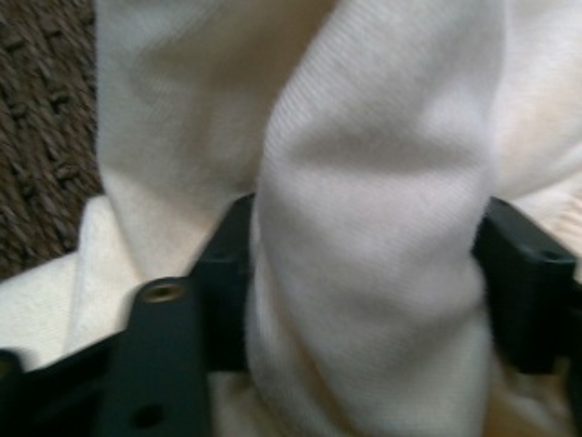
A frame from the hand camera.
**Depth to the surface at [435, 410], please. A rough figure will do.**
7 cm, roughly.

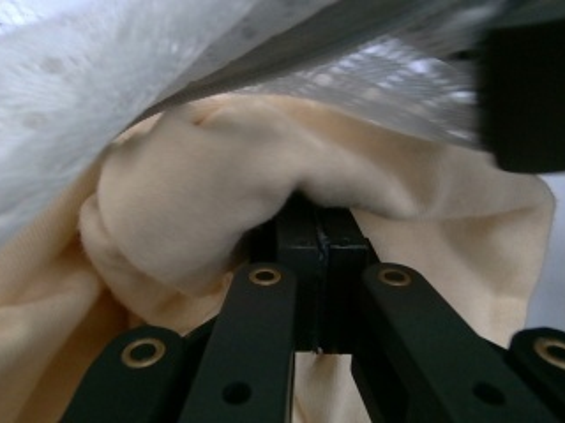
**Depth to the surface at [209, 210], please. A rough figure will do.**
9 cm, roughly.

